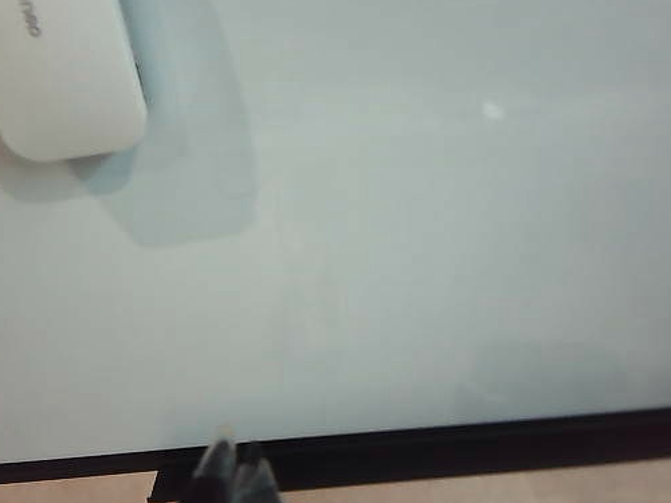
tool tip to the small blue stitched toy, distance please I'd need a view that shows the small blue stitched toy, and this one doesn't.
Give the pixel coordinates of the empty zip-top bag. There isn't an empty zip-top bag in this view.
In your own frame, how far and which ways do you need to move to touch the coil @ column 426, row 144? There isn't a coil in this view.
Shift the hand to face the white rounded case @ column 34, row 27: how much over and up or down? You'd go 0.088 m left and 0.033 m up.
